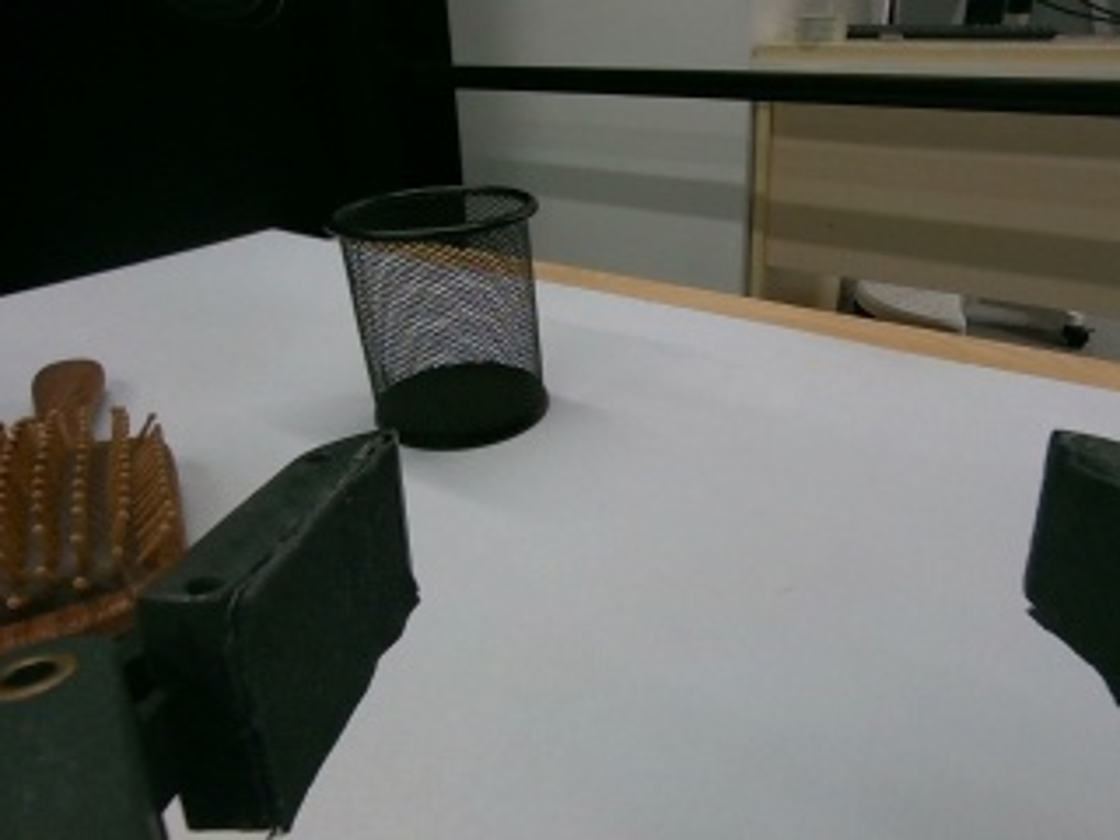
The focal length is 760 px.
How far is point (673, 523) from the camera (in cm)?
28.8
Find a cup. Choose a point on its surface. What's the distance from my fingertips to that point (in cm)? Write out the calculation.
Where the fingertips would meet: at (709, 463), depth ≈ 11.2 cm
Cup: at (439, 316), depth ≈ 31.1 cm
Ahead = object depth - fingertip depth = 31.1 - 11.2 = 19.9 cm
Right of the fingertips ≈ -9.5 cm
Down from the fingertips ≈ -4.8 cm
Total distance = √(ahead² + right² + down²) = √(19.9² + (-9.5)² + (-4.8)²) = 22.6 cm
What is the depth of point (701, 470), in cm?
32.1
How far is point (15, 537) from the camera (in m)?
0.24
